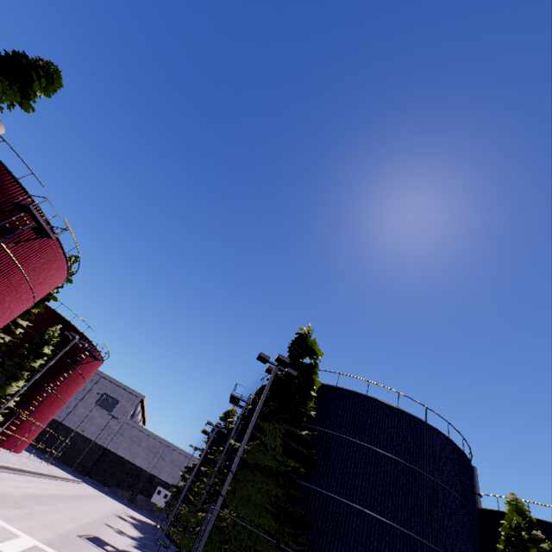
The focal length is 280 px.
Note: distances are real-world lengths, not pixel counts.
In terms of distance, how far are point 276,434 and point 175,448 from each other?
178ft

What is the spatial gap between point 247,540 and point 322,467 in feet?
22.4

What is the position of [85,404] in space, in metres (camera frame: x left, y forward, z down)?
(39.21, 56.91, 26.59)

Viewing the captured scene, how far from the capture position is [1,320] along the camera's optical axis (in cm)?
1991

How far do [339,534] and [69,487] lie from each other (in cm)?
2986

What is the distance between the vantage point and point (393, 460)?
16.3 meters

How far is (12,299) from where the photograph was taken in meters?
19.5

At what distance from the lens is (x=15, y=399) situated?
2584cm

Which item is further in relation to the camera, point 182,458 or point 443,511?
point 182,458

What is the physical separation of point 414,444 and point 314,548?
813 cm

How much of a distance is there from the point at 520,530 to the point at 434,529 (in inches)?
303

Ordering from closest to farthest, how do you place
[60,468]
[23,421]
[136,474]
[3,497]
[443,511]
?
[3,497] < [443,511] < [23,421] < [60,468] < [136,474]

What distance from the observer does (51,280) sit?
72.6 ft

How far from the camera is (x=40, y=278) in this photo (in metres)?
20.8

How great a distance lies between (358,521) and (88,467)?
58.4m

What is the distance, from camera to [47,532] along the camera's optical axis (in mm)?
11664

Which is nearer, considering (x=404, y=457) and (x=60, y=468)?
(x=404, y=457)

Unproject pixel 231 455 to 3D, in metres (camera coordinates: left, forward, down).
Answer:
(3.32, 20.64, 13.45)

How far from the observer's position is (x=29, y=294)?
817 inches

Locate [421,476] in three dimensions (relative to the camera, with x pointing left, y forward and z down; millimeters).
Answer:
(-8483, 16109, 11704)

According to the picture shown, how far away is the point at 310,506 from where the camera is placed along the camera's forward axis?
14.8m

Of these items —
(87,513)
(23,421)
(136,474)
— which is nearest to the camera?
(87,513)

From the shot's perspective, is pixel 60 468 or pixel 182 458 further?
pixel 182 458
